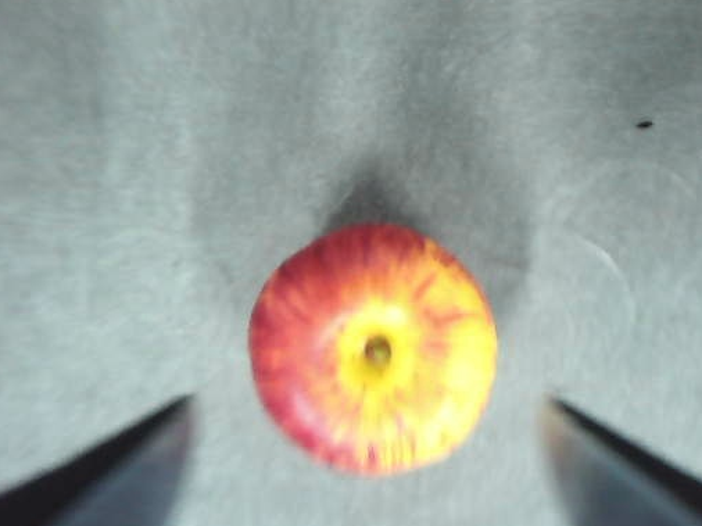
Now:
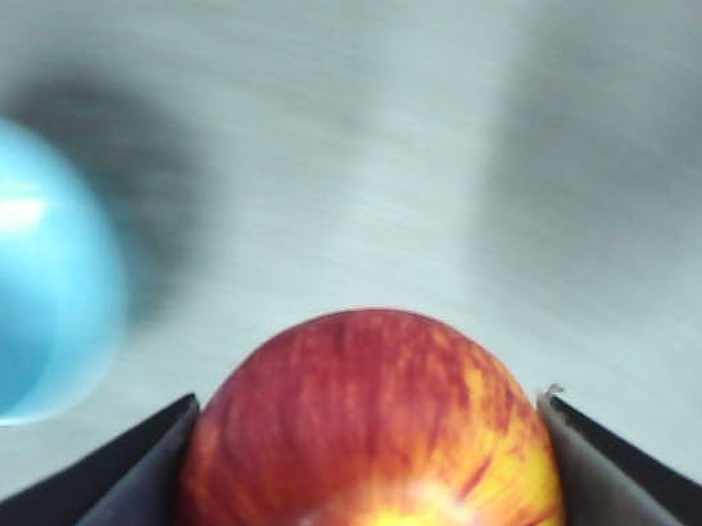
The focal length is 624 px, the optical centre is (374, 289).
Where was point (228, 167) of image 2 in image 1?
out of view
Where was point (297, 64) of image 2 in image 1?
out of view
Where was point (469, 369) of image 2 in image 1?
moved
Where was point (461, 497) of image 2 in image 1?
moved
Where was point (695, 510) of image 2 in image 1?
on the gripper
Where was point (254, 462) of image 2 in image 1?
moved
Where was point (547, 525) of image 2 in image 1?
moved
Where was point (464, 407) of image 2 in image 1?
moved
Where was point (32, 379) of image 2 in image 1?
out of view
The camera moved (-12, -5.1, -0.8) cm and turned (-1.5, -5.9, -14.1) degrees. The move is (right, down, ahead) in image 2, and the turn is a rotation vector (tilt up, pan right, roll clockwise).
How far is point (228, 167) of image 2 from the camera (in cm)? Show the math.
In image 1: out of view, so can't triangulate
Estimated depth ~ 26.6 cm
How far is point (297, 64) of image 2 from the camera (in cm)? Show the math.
In image 1: out of view, so can't triangulate
Estimated depth ~ 25.1 cm
